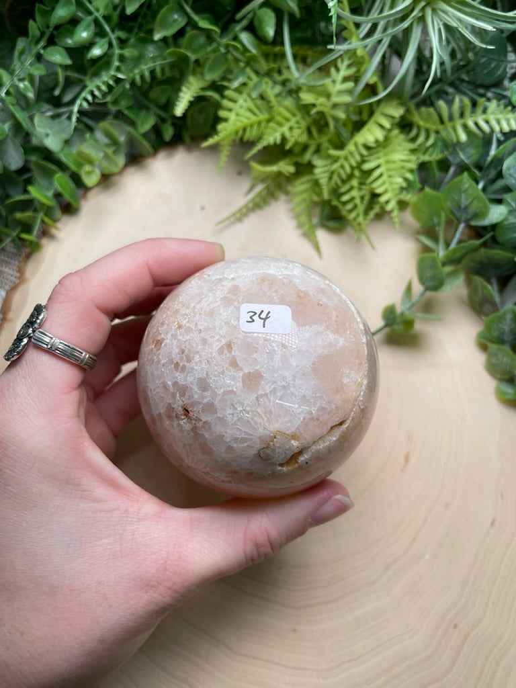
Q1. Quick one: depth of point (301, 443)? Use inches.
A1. 9.8 inches

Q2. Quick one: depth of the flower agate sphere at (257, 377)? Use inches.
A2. 9.7 inches

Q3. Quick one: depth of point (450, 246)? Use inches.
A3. 12.5 inches

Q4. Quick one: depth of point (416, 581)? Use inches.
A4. 11.9 inches

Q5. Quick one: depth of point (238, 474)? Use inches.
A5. 9.9 inches

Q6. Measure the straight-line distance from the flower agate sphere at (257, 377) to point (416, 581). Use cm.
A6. 11.1 centimetres

